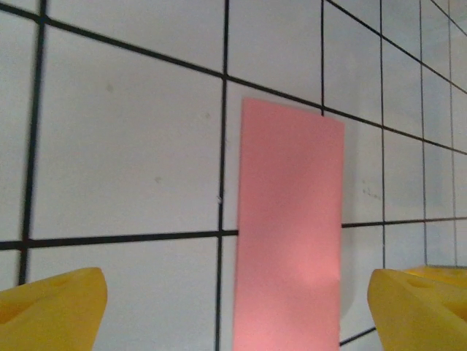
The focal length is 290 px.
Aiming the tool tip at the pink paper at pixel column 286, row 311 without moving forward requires 1.5 inches right and 4.2 inches down.
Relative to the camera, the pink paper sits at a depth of 8.2 inches.
